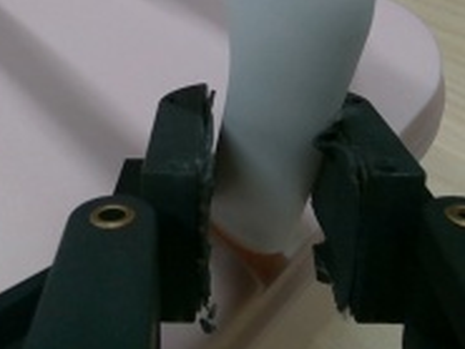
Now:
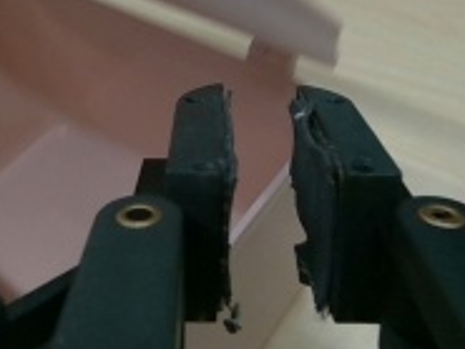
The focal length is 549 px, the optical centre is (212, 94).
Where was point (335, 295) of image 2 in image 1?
on the gripper
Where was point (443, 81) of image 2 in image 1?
out of view
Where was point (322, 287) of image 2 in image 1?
on the gripper
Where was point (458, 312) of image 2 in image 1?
on the gripper
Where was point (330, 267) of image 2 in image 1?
on the gripper
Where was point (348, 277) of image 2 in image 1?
on the gripper
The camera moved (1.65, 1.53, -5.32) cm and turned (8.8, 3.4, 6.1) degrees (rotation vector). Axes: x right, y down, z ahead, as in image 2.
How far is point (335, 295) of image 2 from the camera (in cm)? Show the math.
Same point in image 1: it moves with the camera, so can't triangulate
Depth ≈ 8.0 cm
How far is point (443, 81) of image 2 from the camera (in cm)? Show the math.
Same point in image 1: out of view, so can't triangulate
Depth ≈ 37.8 cm
